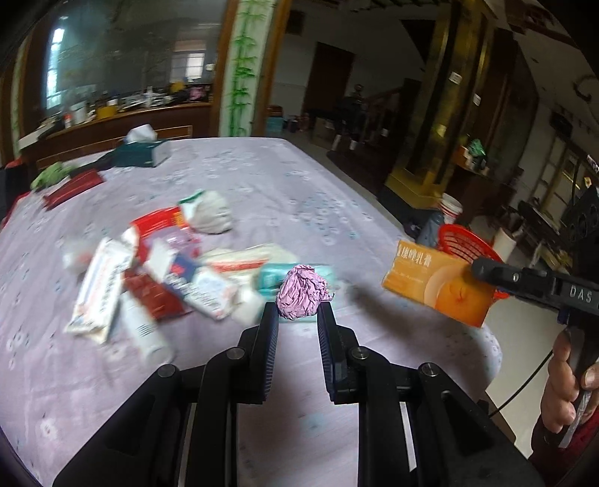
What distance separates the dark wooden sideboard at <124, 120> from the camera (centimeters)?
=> 70.5cm
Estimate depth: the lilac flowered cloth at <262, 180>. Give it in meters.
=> 0.469m
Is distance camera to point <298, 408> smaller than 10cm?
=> No
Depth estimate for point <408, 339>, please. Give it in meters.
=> 0.224m
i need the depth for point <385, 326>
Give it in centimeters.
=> 23.7cm
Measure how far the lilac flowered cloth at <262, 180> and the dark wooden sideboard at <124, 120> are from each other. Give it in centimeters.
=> 88.6cm
